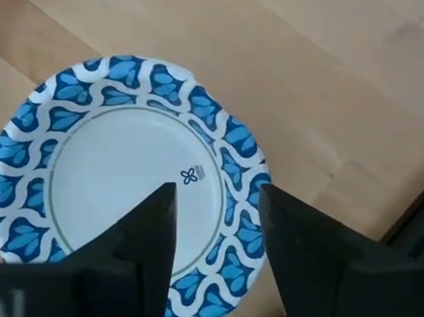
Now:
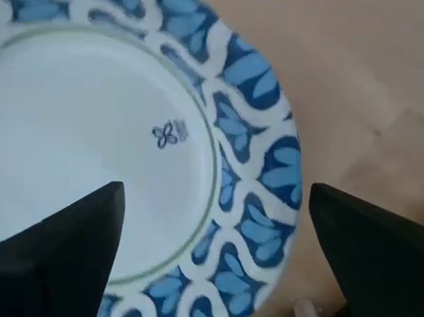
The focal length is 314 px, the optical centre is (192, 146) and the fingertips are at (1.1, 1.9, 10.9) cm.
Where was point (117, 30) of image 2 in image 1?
[162, 110]
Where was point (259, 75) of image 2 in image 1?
[244, 138]
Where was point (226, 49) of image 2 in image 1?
[226, 124]
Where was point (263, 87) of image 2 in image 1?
[247, 145]
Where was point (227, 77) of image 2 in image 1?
[227, 139]
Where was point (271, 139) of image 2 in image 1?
[252, 174]
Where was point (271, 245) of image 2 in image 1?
[256, 242]
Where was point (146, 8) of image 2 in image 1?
[181, 101]
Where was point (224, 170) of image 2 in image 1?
[228, 198]
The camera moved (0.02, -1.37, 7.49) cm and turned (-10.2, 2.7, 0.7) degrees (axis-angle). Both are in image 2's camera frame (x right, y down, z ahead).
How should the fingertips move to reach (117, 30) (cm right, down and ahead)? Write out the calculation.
In image 1: (162, 110)
Lens distortion: small
With the camera's turn undone = (162, 110) rotated by (10.2, -2.7, -0.7) degrees = (145, 52)
Disparity in x = 145 - 117 = 28 px
Pixels from centre = 145 - 192 = -47 px
Depth = (focal length * move right - pixels from centre * move ahead) / disparity = (314 * 0.02 - (-47) * 7.49) / 28 = (6.28 - (-352.03)) / 28 = 358.31 / 28 = 12.8 cm
Right of the camera = (x - centre x) * depth / focal length = (117 - 192) * 12.8 / 314 = -3.1 cm
Down from the camera = (y - centre y) * depth / focal length = (30 - 146) * 12.8 / 314 = -4.7 cm
From the fingertips = (right, down, depth) - fingertips = (-3.1, -4.7, 12.8) - (1.1, 1.9, 10.9) = (-4.2, -6.6, 1.9) cm
If I closed now, would that point be between the fingertips? no
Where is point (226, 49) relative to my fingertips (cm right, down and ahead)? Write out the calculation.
In image 1: (226, 124)
Lens distortion: small, but the point shifts too little to triangulate reliably
Depth ~ 10.2 cm
Right of the camera = (x - centre x) * depth / focal length = (226 - 192) * 10.2 / 314 = 1.1 cm
Down from the camera = (y - centre y) * depth / focal length = (49 - 146) * 10.2 / 314 = -3.2 cm
From the fingertips = (right, down, depth) - fingertips = (1.1, -3.2, 10.2) - (1.1, 1.9, 10.9) = (0.0, -5.1, -0.7) cm
If I closed now, would that point be between the fingertips? no
